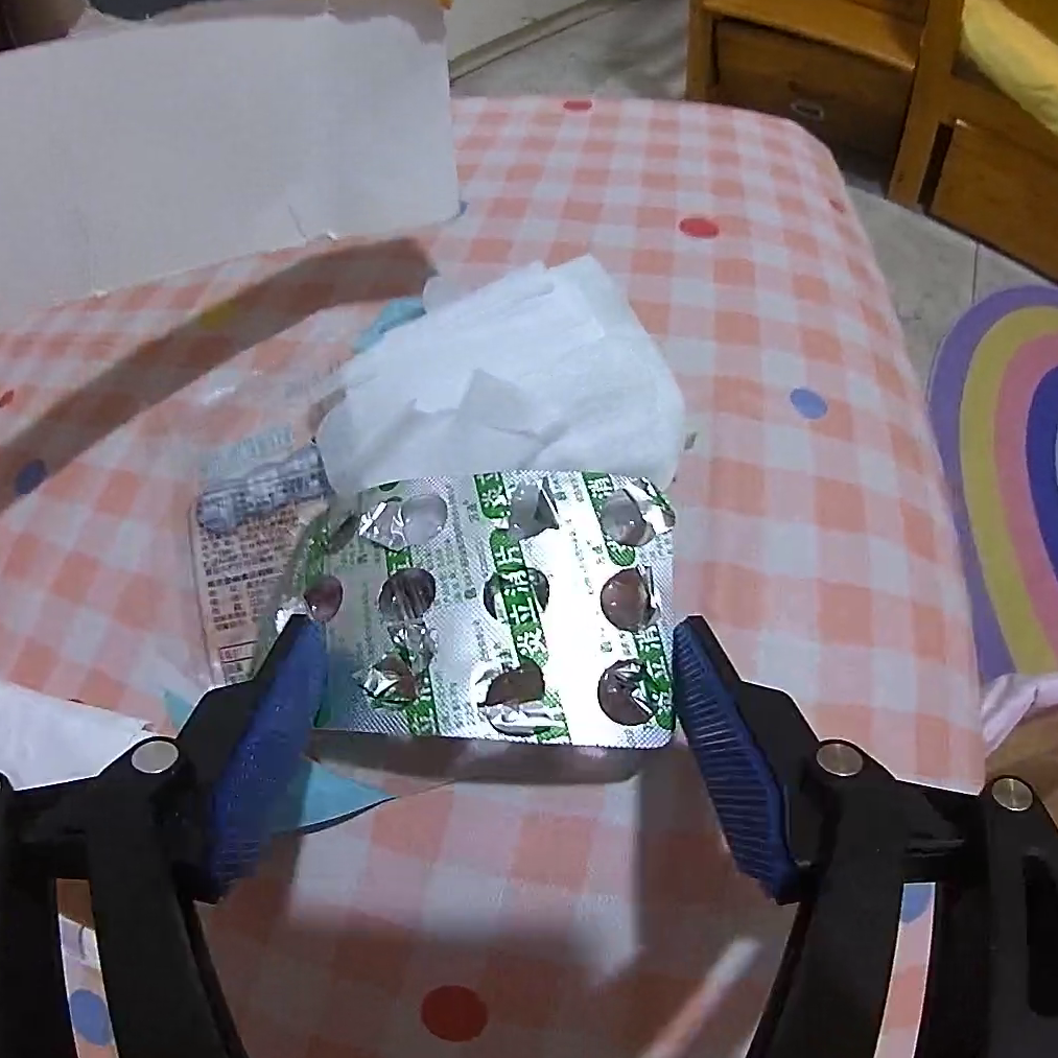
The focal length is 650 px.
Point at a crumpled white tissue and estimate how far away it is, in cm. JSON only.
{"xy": [529, 385], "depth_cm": 14.9}
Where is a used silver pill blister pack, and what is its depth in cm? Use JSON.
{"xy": [510, 615], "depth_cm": 11.5}
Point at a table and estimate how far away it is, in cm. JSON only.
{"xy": [750, 259], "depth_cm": 20.8}
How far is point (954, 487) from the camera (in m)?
0.605
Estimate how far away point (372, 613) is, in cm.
11.9
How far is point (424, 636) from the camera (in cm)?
11.5
